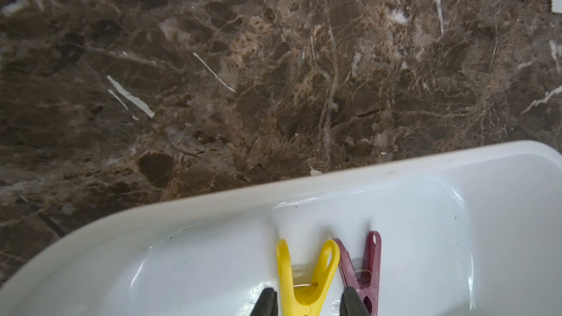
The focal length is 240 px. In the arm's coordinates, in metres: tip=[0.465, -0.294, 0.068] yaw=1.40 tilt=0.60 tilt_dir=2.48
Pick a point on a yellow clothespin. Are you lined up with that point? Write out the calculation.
Yellow clothespin: pixel (302, 308)
Where the gripper would land if it went straight down: (286, 269)
Error right in the picture ≈ 0.007 m
Error up in the picture ≈ -0.018 m
Picture right, in the arm's axes = (cos(yaw), sin(yaw)) = (cos(1.40), sin(1.40)) = (0.170, 0.985)
Picture up, in the arm's axes = (-sin(yaw), cos(yaw)) = (-0.985, 0.170)
Move = error right * picture right + error up * picture up = 0.007 * (0.170, 0.985) + (-0.018) * (-0.985, 0.170) = (0.019, 0.004) m
Target = tip + move = (0.465, -0.294) + (0.019, 0.004) = (0.484, -0.290) m
Length of the move = sqrt(0.019^2 + 0.004^2) = 0.019 m
Lined up (within 0.02 m)? 0.019 < 0.02, so yes
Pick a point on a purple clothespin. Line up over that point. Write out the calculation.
Purple clothespin: pixel (367, 271)
Where the gripper would land if it went straight down: (286, 269)
Error right in the picture ≈ 0.052 m
Error up in the picture ≈ -0.007 m
Picture right, in the arm's axes = (cos(yaw), sin(yaw)) = (cos(1.40), sin(1.40)) = (0.170, 0.985)
Picture up, in the arm's axes = (-sin(yaw), cos(yaw)) = (-0.985, 0.170)
Move = error right * picture right + error up * picture up = 0.052 * (0.170, 0.985) + (-0.007) * (-0.985, 0.170) = (0.016, 0.050) m
Target = tip + move = (0.465, -0.294) + (0.016, 0.050) = (0.481, -0.244) m
Length of the move = sqrt(0.016^2 + 0.050^2) = 0.052 m
Already lined up (within 0.02 m)? 0.052 >= 0.02, so no
